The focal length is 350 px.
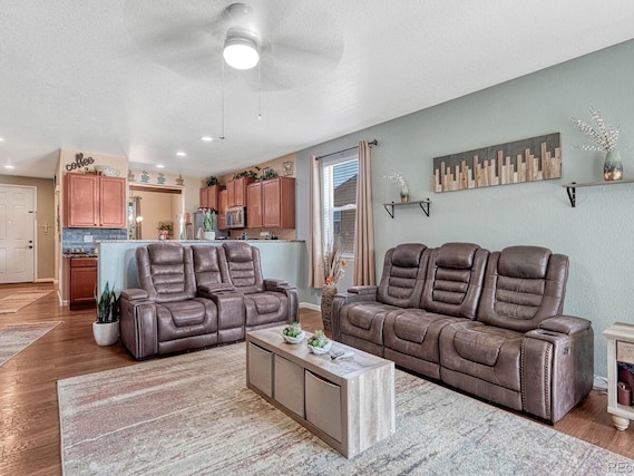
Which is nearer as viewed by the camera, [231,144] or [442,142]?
[442,142]

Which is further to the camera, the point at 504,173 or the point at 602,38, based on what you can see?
the point at 504,173

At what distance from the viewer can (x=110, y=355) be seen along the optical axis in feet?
11.9

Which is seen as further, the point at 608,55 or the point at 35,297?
the point at 35,297

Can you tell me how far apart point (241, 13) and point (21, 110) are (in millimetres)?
3434

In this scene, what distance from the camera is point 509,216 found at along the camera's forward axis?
11.2ft

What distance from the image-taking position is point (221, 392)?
2685 mm

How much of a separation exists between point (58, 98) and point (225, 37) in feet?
7.85

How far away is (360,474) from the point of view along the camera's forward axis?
173 centimetres

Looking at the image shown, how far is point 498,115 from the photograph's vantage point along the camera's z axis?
347cm

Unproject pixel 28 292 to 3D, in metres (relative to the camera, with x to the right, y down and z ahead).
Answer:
(-6.09, 1.15, 7.52)

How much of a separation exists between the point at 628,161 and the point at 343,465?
3.01 metres

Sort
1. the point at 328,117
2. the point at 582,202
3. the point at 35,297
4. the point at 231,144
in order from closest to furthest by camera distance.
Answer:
the point at 582,202
the point at 328,117
the point at 231,144
the point at 35,297

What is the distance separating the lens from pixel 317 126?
15.6ft

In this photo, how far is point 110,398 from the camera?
8.53 feet

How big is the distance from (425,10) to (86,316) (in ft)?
19.2

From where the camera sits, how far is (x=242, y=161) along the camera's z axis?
22.6 feet

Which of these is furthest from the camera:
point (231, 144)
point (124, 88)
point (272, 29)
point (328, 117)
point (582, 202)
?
point (231, 144)

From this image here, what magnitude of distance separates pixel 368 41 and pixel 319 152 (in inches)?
118

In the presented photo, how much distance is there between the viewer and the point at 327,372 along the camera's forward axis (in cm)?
196

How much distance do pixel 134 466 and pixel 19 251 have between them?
9.45 m

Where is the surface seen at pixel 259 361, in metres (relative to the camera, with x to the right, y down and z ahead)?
(-0.43, 0.91, 2.60)

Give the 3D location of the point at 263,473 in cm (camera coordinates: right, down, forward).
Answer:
(-27, 117, 176)
